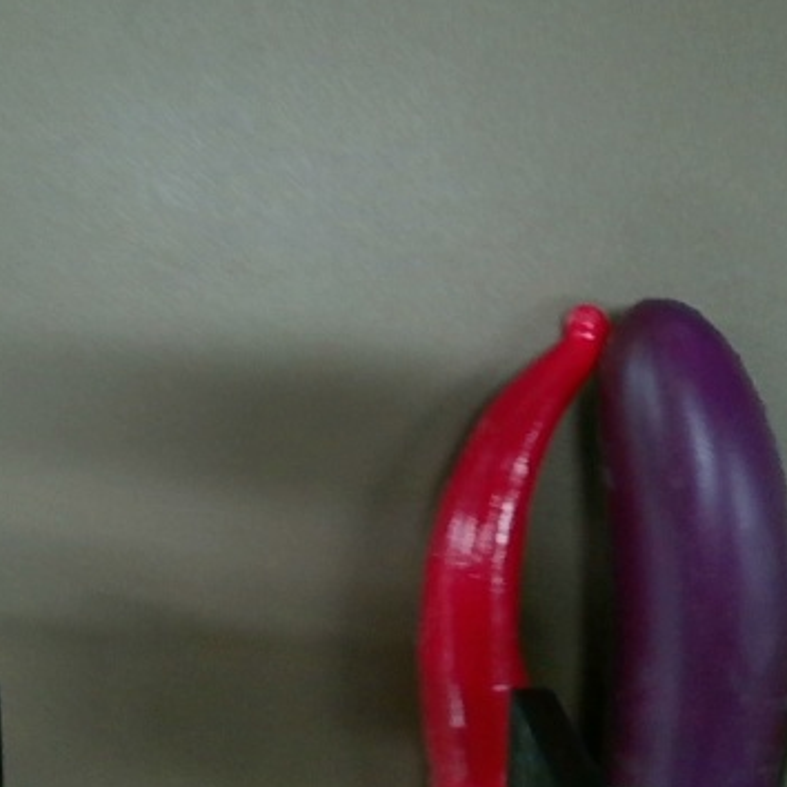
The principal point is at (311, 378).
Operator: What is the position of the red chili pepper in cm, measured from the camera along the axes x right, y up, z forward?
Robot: 3.7, -6.1, 20.1
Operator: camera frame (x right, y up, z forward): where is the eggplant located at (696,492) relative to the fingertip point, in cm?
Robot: 9.5, 3.7, 2.4
